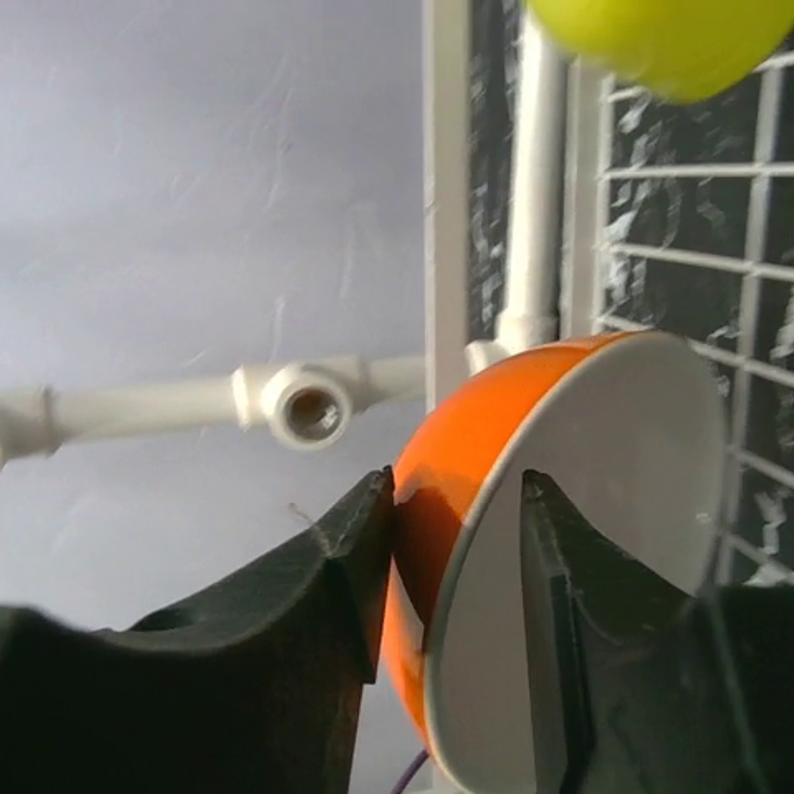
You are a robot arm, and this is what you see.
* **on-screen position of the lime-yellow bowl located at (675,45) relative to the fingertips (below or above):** above
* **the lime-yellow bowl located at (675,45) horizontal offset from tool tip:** 5.3 centimetres right
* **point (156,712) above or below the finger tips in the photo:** below
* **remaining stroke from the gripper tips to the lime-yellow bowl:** 9.6 centimetres
